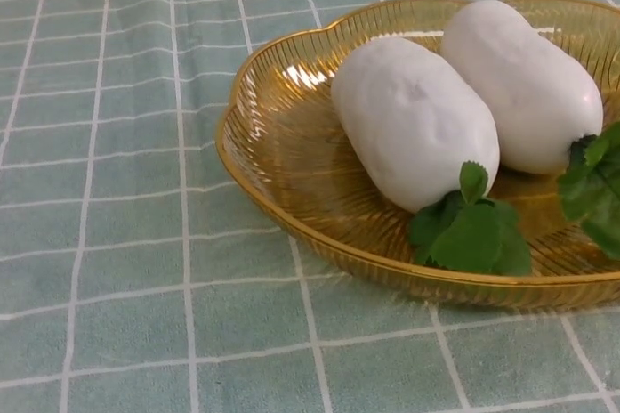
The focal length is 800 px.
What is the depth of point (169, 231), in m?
0.37
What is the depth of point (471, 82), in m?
0.37
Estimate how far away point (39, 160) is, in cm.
42.2
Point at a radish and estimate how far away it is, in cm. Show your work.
Location: (419, 127)
Edge pixels: (357, 153), (473, 90)
Apparent span = √((473 - 357)² + (153 - 90)²) = 132 px
Actual span ≈ 5.6 cm
Depth = focal length · actual span / apparent span = 800 · 5.6 / 132 = 33.9 cm
